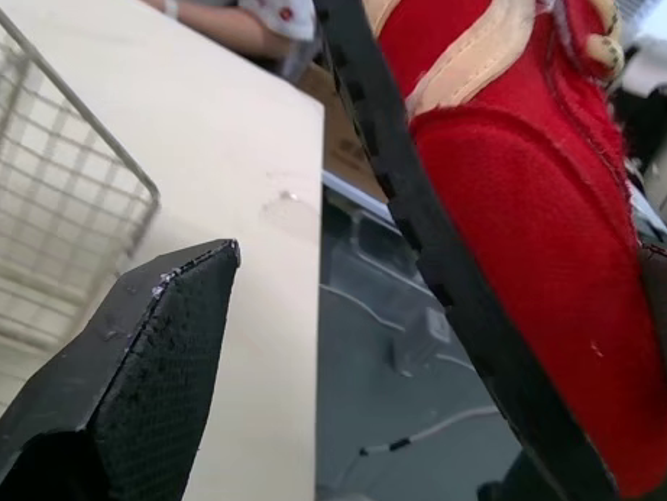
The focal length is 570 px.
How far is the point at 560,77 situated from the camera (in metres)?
0.103

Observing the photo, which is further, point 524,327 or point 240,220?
point 240,220

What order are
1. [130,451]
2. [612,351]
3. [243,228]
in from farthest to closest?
[243,228], [612,351], [130,451]

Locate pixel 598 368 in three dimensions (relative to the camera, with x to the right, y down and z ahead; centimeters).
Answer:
(4.4, 1.9, 9.2)

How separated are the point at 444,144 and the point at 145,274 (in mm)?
55

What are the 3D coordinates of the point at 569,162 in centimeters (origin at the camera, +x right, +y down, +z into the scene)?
(4.1, -1.5, 9.5)

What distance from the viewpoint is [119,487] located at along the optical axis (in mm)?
64

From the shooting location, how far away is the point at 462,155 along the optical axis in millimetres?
99

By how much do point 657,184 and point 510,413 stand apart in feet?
0.629

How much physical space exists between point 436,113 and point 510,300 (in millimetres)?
37

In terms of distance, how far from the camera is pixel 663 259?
8.4cm

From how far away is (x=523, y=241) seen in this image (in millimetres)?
95

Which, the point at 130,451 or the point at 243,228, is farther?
the point at 243,228

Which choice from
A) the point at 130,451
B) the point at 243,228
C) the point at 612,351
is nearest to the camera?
the point at 130,451

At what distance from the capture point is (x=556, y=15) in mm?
104

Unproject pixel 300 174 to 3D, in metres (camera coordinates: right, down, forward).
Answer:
(-0.032, -0.077, 0.574)

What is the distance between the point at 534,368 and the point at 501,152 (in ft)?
0.121

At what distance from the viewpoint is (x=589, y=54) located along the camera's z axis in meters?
0.104

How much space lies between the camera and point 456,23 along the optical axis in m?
0.108

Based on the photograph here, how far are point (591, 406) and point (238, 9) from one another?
3.089 ft

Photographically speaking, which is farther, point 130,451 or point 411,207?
point 411,207

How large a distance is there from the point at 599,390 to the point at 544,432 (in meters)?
0.011

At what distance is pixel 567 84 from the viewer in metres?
0.103
